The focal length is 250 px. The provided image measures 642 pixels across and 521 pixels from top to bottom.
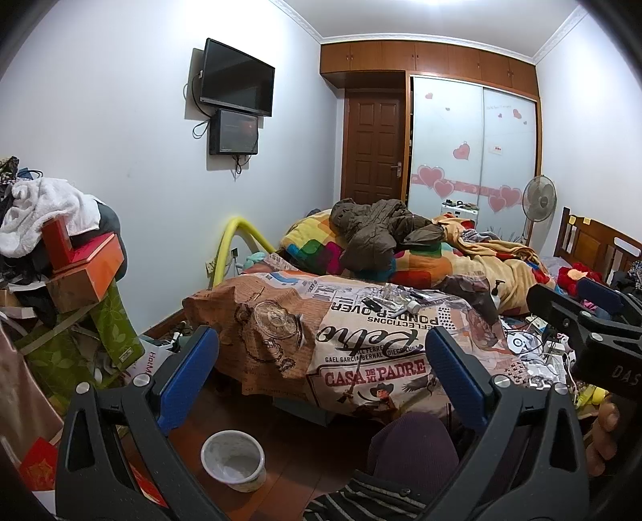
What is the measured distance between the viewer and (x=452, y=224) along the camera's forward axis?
1173mm

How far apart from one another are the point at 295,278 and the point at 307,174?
75.65 inches

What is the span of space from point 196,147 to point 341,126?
7.834 ft

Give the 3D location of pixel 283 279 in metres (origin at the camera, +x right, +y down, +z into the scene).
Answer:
(-0.139, 0.075, 0.890)

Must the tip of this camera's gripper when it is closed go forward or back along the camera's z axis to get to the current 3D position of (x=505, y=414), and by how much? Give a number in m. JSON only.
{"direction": "back", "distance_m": 0.082}

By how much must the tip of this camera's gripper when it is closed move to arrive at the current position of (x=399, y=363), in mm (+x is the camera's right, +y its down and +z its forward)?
(198, 230, 431)

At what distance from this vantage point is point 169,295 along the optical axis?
3.991 feet

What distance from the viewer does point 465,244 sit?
1.033m

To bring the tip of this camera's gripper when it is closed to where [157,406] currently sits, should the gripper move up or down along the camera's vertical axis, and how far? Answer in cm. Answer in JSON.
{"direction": "down", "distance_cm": 1.8}

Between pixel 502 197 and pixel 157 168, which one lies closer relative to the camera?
pixel 157 168

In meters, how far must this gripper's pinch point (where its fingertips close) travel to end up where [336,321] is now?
0.562

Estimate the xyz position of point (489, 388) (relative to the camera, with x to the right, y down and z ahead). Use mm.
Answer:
(60, 46, 63)

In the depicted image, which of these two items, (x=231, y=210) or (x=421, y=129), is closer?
(x=231, y=210)

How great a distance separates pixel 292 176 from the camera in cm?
227.9

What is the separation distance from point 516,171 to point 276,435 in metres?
2.962

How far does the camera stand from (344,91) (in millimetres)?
2821

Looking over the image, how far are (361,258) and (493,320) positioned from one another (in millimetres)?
559

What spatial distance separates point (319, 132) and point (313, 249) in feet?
6.687

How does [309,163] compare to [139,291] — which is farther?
[309,163]

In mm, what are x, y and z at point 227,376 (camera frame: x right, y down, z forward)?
(-404, 509, 917)

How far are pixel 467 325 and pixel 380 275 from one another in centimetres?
42.5

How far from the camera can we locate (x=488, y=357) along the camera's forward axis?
567mm

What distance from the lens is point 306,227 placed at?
1.269 meters

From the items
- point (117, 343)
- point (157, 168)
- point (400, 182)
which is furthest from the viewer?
point (400, 182)

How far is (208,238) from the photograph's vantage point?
1.452 meters

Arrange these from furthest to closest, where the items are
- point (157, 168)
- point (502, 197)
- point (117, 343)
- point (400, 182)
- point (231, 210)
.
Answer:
point (400, 182)
point (502, 197)
point (231, 210)
point (157, 168)
point (117, 343)

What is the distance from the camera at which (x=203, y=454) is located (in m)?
0.469
